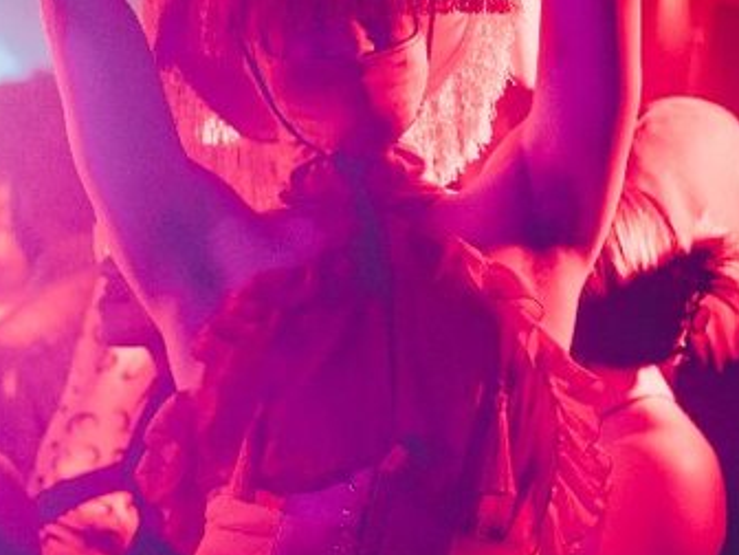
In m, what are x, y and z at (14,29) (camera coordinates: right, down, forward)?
(-0.88, -0.61, 3.23)

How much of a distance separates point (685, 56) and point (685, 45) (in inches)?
1.2

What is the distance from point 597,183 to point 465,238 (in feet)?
0.84

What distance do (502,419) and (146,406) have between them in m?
0.95

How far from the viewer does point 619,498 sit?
2729 mm

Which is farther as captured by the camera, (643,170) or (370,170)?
(643,170)

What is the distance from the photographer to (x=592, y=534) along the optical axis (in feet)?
8.91

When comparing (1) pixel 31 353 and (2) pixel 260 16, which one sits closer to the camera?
(2) pixel 260 16

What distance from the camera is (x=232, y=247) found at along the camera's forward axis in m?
2.36

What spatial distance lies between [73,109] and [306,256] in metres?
0.49

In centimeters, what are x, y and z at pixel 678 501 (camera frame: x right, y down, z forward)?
(65, 47, 275)

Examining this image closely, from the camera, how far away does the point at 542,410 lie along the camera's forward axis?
2.26 metres

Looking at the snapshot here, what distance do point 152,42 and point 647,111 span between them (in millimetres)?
1171

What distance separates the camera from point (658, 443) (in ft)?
9.08

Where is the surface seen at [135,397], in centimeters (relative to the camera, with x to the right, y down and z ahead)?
(-51, 26, 286)

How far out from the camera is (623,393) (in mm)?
2765

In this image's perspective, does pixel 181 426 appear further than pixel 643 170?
No

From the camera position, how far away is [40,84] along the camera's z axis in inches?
123

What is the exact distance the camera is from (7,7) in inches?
129

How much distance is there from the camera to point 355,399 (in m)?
2.25

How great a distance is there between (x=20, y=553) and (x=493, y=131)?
1377mm
